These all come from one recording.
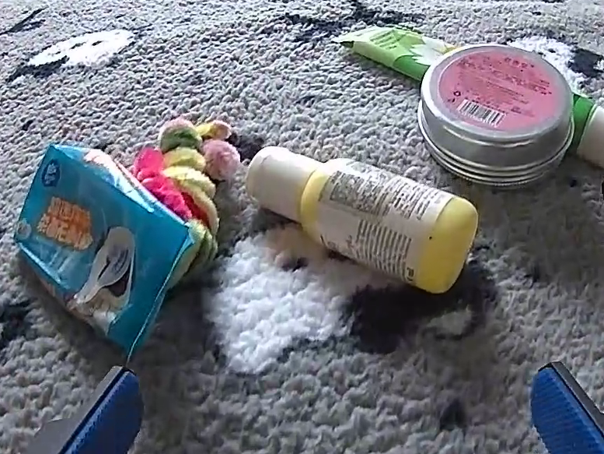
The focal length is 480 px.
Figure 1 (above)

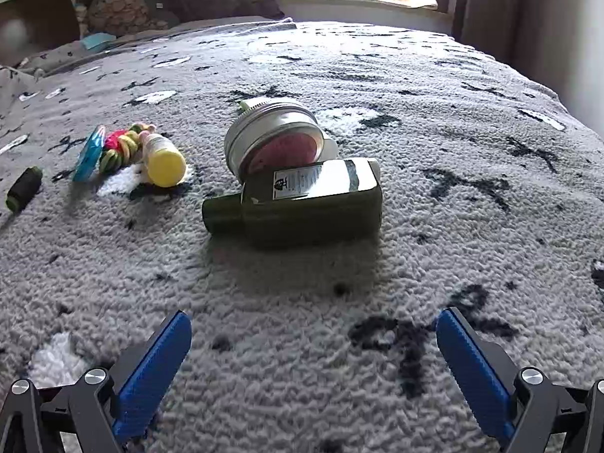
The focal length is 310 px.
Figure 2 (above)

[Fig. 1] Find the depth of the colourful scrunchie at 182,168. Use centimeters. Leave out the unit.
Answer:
16.5
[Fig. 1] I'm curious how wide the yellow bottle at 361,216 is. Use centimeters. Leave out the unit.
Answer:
3.1
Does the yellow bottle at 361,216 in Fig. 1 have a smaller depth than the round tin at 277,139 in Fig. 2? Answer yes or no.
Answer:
Yes
